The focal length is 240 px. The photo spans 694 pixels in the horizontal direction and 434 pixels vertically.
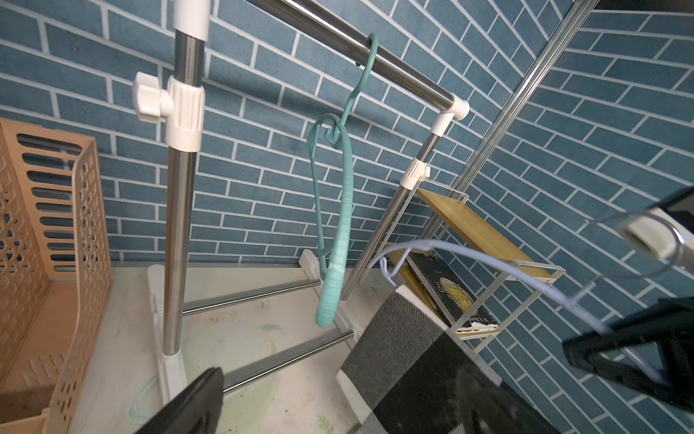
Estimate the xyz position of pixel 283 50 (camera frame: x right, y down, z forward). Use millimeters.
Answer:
(-96, -287, 410)

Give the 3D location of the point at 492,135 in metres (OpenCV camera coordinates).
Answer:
(0.459, -0.270, 0.728)

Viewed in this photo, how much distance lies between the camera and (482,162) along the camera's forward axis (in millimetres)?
765

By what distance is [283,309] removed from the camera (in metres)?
0.59

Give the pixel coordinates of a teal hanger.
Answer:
(343,232)

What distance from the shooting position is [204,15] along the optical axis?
0.17 meters

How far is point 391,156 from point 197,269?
554 mm

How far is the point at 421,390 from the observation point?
0.31 meters

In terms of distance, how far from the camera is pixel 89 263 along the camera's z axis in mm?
346

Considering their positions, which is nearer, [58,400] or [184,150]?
[184,150]

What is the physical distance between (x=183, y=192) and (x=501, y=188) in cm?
80.6

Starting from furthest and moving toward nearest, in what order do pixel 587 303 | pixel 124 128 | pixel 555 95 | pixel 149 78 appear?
1. pixel 555 95
2. pixel 587 303
3. pixel 124 128
4. pixel 149 78

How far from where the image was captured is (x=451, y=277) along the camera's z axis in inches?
25.63

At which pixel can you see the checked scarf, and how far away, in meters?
[406, 349], 0.319 meters

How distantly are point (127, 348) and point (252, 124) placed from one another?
42.0 cm

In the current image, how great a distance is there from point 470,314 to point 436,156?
431 mm

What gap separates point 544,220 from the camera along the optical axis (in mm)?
637

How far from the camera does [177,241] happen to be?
27.1 cm

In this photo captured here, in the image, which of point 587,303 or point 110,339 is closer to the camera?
point 110,339
